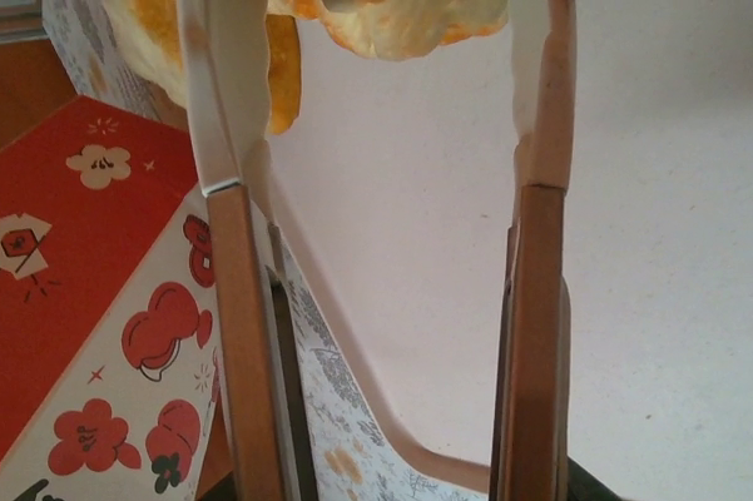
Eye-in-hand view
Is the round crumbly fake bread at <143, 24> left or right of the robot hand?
Left
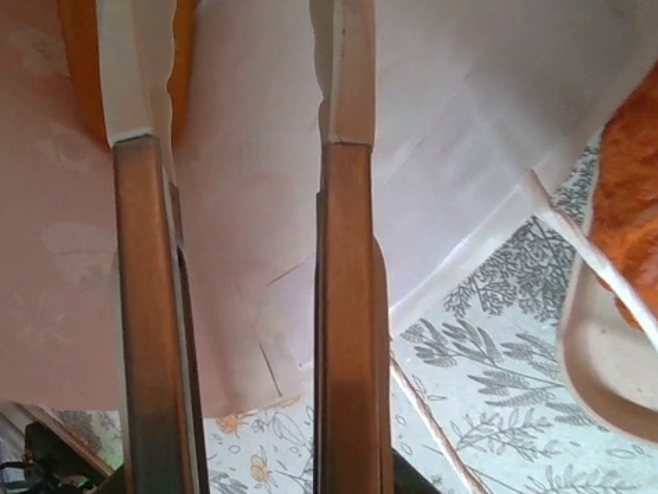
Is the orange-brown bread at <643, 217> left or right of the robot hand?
Right
